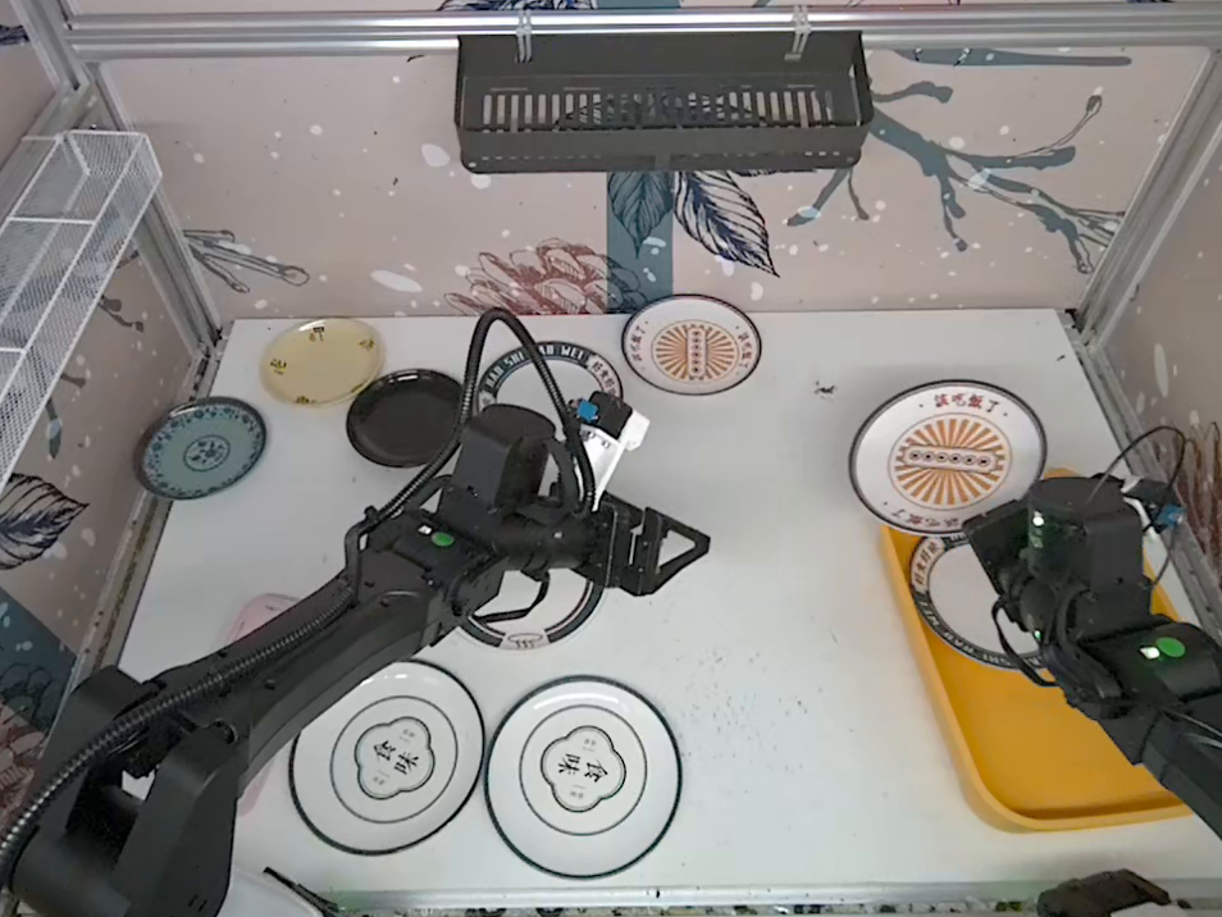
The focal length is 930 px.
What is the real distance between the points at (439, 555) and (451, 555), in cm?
0.8
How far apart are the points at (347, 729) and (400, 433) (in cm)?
35.1
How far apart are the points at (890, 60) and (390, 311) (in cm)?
69.0
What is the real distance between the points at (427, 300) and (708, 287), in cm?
37.7
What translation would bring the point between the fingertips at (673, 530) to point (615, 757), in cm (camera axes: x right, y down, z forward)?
-4.9, 21.8, 5.5
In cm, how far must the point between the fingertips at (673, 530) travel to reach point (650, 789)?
24.3
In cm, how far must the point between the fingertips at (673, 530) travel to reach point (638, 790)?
24.3
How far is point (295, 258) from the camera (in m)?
1.199
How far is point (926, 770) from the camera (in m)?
0.863
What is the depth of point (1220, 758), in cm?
50.8
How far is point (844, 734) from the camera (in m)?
0.885
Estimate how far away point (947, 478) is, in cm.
87.7
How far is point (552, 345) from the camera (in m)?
1.182
